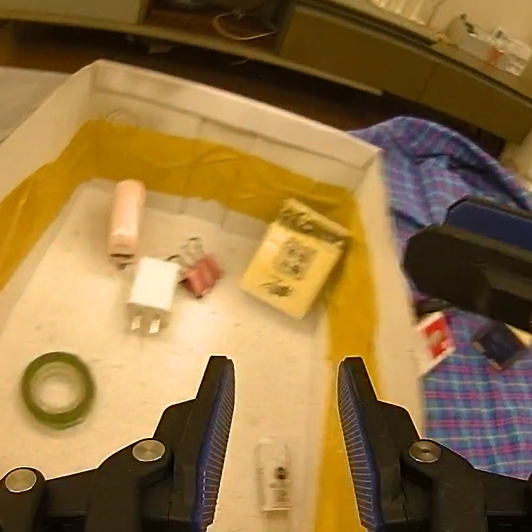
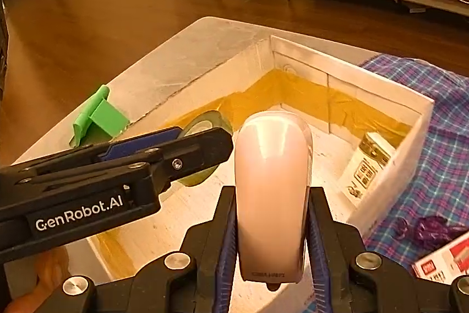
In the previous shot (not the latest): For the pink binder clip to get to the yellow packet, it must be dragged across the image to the right.
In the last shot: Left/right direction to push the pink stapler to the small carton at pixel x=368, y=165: right.
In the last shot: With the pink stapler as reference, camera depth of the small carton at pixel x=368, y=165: farther.
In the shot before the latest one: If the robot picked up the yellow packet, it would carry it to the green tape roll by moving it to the left in the frame.
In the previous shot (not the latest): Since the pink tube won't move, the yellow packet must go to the left in the image to meet it.
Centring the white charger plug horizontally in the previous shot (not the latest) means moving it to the right.
